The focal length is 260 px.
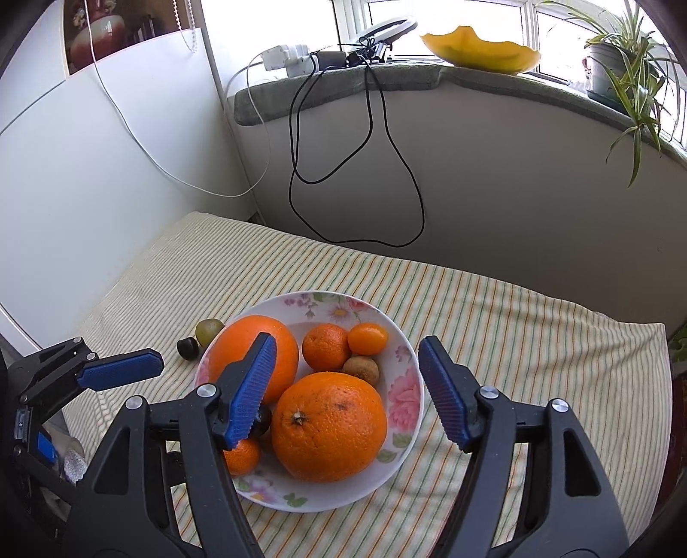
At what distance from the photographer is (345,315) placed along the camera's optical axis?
0.215 metres

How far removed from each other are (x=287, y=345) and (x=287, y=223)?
1.617ft

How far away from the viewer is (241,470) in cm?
11.7

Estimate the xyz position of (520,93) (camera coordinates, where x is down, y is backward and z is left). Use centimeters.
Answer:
(-22.9, -22.4, -22.6)

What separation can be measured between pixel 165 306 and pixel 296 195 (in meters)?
0.353

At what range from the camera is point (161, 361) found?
0.388ft

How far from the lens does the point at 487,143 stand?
0.980 ft

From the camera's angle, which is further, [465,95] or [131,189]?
[131,189]

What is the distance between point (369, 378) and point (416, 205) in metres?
0.340

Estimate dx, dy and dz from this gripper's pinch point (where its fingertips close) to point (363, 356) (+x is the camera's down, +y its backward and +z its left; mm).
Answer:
(24, -52, -12)

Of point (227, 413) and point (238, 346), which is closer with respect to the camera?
point (227, 413)

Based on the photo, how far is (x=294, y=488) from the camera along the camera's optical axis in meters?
0.124

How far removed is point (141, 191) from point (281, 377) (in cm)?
45.5

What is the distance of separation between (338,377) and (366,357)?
0.130 ft

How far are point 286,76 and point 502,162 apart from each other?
446 mm

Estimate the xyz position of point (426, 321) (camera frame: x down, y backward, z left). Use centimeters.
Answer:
(4.5, -22.6, -7.3)

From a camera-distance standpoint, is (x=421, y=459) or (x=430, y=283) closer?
(x=421, y=459)

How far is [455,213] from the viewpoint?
1.331ft

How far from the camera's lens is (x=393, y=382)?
17.1cm

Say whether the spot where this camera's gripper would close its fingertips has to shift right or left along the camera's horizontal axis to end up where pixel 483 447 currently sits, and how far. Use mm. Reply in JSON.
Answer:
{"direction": "right", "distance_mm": 34}

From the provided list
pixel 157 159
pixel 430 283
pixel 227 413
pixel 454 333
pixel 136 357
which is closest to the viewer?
pixel 227 413

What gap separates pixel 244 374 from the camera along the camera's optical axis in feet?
0.275

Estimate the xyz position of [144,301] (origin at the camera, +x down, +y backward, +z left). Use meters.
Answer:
(0.044, -0.305, 0.294)

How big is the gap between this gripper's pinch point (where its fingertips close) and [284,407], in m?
0.055

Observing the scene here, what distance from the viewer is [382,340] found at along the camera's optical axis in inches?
7.09

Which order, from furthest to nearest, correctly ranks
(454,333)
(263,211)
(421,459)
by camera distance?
(263,211) > (454,333) > (421,459)

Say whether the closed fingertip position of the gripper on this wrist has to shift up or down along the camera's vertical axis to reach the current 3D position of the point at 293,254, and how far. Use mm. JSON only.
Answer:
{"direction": "up", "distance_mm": 57}
